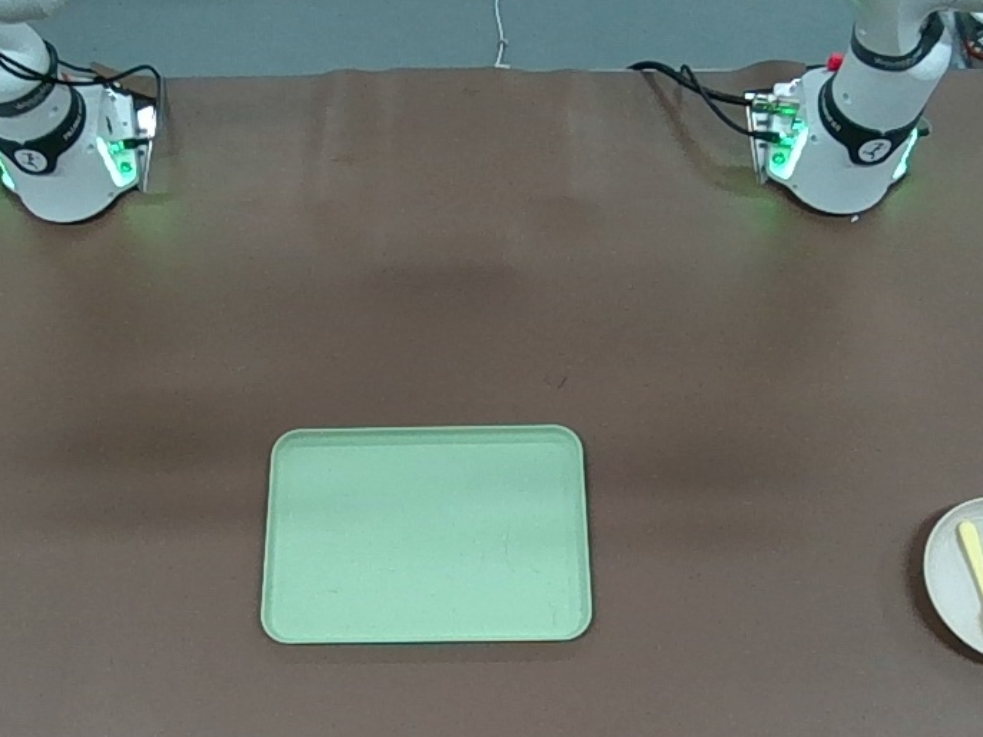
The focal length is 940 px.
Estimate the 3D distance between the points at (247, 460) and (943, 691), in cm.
85.5
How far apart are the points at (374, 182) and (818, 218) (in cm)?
61.0
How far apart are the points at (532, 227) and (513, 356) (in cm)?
19.8
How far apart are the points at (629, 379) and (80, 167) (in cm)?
76.8
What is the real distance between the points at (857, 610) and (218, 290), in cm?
89.8
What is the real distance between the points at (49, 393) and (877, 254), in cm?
110.3
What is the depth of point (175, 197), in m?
1.321
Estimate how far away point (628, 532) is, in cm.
113.0
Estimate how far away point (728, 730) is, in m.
1.044
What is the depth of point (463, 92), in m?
1.357
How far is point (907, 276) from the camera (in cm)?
125.2
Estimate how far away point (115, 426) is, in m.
1.200
